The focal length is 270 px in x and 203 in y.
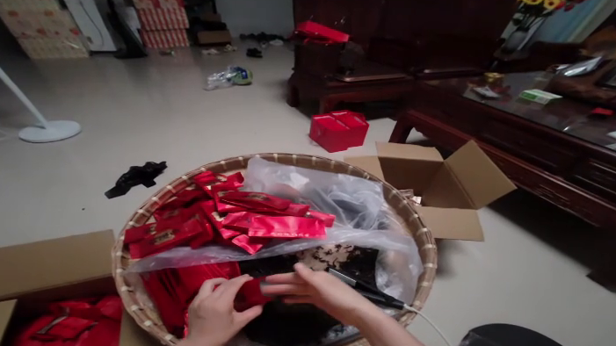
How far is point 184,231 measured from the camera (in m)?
0.526

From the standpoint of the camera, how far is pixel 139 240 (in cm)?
55.4

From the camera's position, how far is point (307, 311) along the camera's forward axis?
44.6cm

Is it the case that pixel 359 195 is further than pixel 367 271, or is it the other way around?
pixel 359 195

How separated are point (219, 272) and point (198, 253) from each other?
6.5 cm

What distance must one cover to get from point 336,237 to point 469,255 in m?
0.977

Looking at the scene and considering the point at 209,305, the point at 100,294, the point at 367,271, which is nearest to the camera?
the point at 209,305

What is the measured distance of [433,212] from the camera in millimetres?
952

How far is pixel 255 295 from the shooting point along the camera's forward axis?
0.382 meters

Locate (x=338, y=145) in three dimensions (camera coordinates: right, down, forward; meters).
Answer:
(0.190, -0.221, 1.796)

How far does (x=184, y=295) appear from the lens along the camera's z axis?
43.8 centimetres

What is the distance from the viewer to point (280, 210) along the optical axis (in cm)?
54.5

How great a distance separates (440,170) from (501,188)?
32.7 cm

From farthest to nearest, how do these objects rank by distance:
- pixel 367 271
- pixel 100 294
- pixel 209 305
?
1. pixel 100 294
2. pixel 367 271
3. pixel 209 305

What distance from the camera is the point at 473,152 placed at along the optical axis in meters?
1.110

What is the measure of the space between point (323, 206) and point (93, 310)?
685mm

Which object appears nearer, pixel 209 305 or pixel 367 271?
pixel 209 305

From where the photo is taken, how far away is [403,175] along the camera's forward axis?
1.535 m

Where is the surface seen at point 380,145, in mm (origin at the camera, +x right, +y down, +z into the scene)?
(326, -161, 1298)

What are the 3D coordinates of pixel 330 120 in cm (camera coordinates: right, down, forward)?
(13.5, -41.6, 178.5)

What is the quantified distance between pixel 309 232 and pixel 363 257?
0.578 feet

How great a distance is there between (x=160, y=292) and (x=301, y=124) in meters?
1.848
